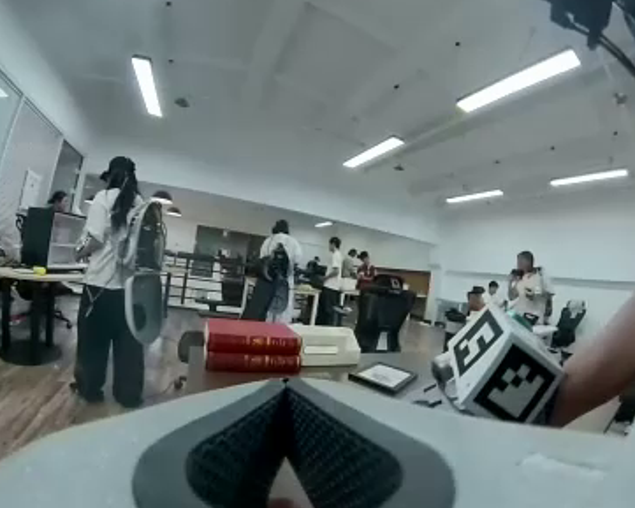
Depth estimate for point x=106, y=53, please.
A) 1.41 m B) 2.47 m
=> B
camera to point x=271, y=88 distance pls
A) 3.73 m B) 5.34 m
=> A
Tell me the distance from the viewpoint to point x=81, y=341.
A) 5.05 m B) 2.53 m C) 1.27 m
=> C
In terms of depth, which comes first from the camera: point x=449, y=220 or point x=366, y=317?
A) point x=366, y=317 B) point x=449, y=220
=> A
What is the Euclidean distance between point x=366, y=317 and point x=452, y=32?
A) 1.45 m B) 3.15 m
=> B
